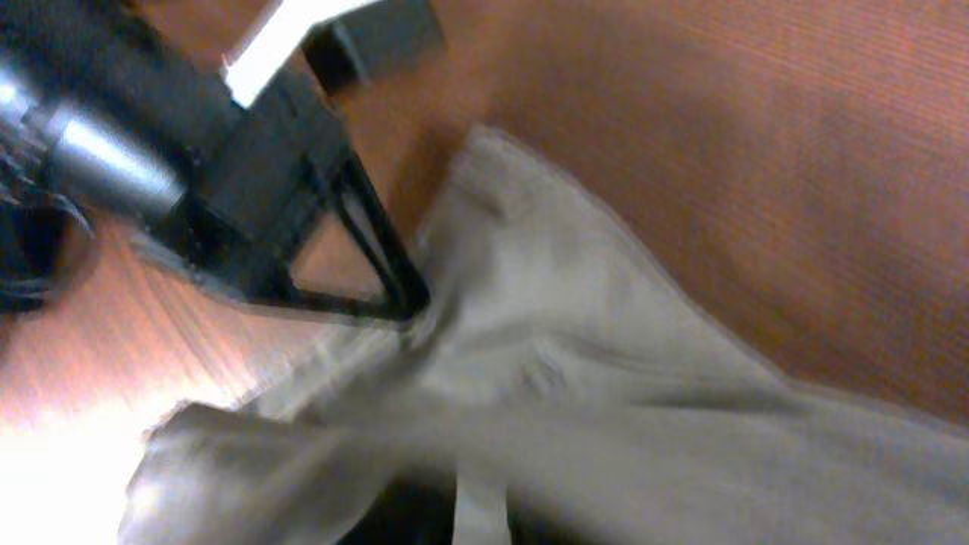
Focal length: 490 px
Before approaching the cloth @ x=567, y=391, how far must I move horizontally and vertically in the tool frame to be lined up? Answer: 3.2 cm right, 4.7 cm down
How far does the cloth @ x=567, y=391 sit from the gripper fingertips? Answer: about 9.7 cm
